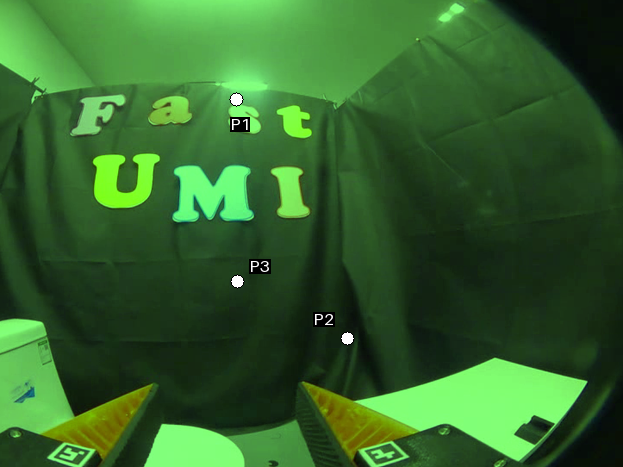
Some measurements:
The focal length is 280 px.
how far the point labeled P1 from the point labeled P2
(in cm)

roughly 156 centimetres

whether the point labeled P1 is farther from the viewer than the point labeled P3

yes

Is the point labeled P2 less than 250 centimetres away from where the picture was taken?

yes

